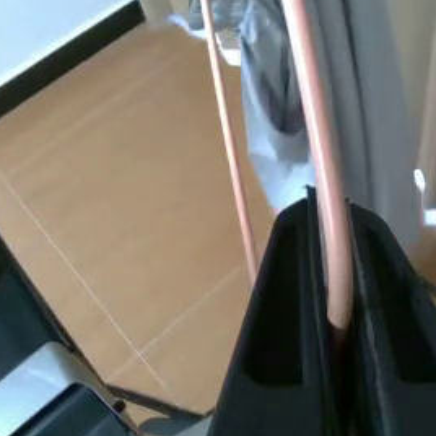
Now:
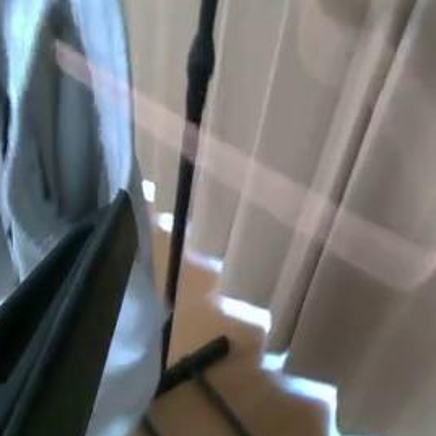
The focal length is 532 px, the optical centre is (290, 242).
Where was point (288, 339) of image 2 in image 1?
out of view
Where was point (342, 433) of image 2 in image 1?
out of view
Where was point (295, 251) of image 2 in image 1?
[434, 101]
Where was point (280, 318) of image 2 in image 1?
[433, 175]
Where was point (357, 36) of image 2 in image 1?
out of view
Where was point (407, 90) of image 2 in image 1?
out of view
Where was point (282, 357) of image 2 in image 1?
out of view
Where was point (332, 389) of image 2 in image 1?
out of view
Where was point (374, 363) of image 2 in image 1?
out of view
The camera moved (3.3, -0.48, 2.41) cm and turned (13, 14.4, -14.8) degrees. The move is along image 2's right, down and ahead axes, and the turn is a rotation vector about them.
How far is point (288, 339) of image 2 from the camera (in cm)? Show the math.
Match in image 1: out of view, so can't triangulate
Estimated depth: about 123.4 cm
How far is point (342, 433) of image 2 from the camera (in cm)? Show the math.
Match in image 1: out of view, so can't triangulate
Estimated depth: about 117.0 cm
